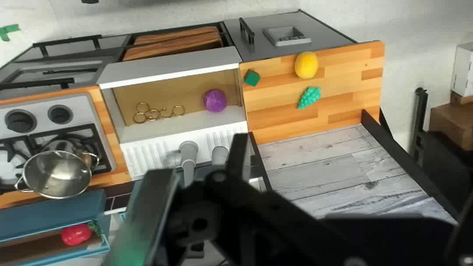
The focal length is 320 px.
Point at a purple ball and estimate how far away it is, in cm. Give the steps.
Position in the image: (215, 101)
Edge pixels: (213, 89), (216, 112)
Size in pixels = √((216 − 213)² + (112 − 89)²) = 23 px
Real size ≈ 6.4 cm
Depth = focal length × real size / size in pixels = 320 × 6.4 / 23 = 89.0 cm
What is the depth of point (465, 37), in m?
1.491
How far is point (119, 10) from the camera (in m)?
1.181
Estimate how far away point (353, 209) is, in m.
0.666
